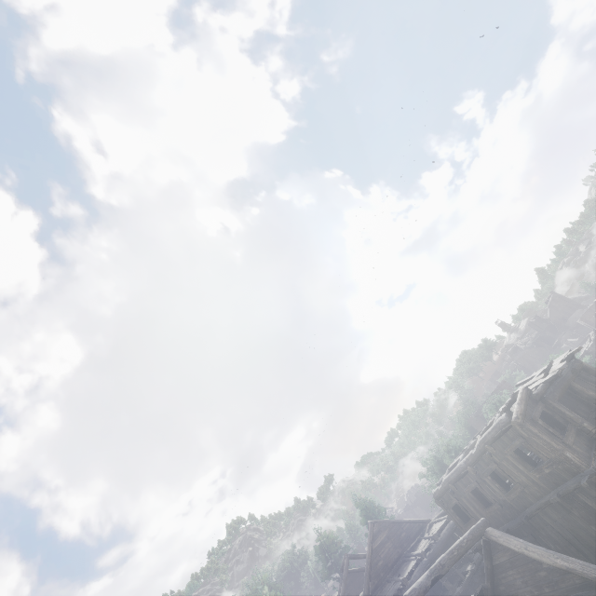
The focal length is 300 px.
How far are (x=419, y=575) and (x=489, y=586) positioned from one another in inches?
381

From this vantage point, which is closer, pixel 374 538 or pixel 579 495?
pixel 579 495

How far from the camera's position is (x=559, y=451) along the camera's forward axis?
1188cm

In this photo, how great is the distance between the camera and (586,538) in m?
11.9

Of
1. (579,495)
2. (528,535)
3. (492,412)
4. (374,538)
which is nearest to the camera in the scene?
(579,495)

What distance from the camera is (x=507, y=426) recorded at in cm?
1322

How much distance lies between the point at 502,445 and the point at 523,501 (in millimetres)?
2721

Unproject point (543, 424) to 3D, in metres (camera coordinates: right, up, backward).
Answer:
(10.51, -5.41, -12.77)

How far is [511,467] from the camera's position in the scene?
1366cm

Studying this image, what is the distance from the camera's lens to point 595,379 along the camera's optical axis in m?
18.2

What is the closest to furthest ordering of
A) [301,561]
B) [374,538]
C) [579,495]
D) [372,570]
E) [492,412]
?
[579,495] < [372,570] < [374,538] < [492,412] < [301,561]

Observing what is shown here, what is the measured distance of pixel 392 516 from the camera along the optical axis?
4109cm

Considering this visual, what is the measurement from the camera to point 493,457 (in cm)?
1430

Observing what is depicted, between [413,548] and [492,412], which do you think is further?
[492,412]

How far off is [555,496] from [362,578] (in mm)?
30712

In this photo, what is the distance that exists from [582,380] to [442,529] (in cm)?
1537

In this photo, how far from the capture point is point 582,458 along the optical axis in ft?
38.4

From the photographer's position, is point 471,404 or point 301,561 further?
point 301,561

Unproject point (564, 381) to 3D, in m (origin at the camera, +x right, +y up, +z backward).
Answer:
(13.06, -4.08, -14.59)

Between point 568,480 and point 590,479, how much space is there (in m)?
1.04

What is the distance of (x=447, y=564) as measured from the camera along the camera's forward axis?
39.2 feet

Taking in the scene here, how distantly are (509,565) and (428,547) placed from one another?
12678mm

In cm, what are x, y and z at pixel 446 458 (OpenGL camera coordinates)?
(1490, -1611, -2989)
